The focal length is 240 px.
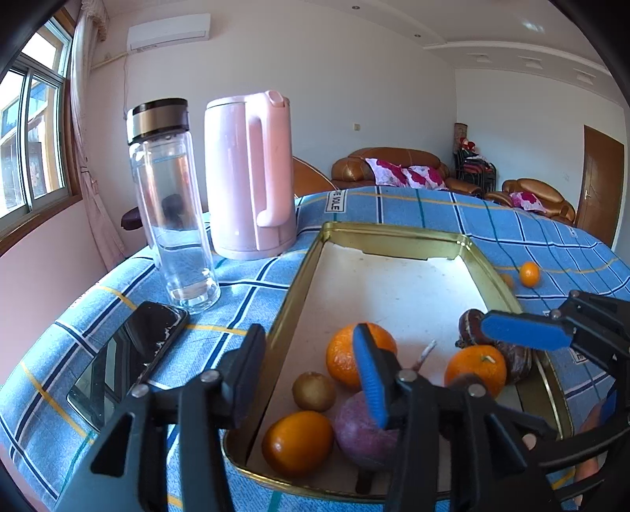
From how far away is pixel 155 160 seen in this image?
164 millimetres

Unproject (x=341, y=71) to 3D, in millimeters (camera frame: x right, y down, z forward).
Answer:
(396, -2327, 2100)

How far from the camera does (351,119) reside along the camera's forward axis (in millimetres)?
2454

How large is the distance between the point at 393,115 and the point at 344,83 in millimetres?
875

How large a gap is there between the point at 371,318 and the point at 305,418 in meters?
0.126

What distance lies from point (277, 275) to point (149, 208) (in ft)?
0.540

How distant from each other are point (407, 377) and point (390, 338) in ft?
0.255

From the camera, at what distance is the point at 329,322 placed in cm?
21.1

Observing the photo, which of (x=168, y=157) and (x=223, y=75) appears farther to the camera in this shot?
(x=223, y=75)

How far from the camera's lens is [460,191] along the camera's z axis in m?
2.667

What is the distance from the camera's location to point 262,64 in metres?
1.732

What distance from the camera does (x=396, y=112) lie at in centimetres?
265.1

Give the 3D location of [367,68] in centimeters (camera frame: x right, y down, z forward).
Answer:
(76.3, -255.4, 218.9)

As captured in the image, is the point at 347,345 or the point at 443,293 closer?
the point at 347,345

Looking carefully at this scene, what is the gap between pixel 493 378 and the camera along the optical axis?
0.105 metres

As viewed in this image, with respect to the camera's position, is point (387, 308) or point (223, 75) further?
point (223, 75)

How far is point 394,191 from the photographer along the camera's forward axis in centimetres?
41.7

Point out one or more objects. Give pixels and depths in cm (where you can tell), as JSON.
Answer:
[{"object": "purple fruit", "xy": [360, 433], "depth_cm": 9.0}, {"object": "small orange fruit", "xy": [529, 274]}, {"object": "kiwi", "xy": [313, 390], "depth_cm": 12.8}, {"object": "kumquat-like orange fruit", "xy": [297, 441], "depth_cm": 9.2}, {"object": "glass bottle", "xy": [169, 205]}, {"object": "pink kettle", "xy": [252, 177], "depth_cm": 27.0}]
